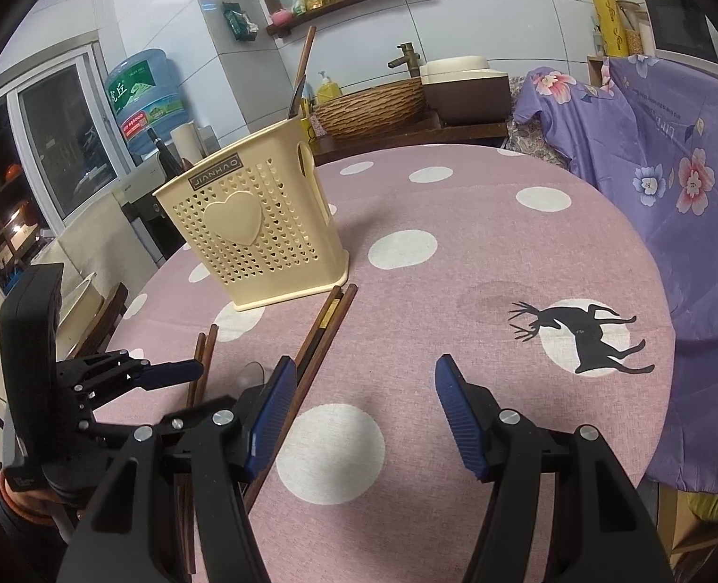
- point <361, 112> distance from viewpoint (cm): 70
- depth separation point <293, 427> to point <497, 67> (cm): 60
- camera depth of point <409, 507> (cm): 12
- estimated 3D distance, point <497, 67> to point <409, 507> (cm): 128
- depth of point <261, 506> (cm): 13
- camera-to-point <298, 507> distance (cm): 13
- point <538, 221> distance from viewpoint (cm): 25
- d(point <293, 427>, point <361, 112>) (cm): 80
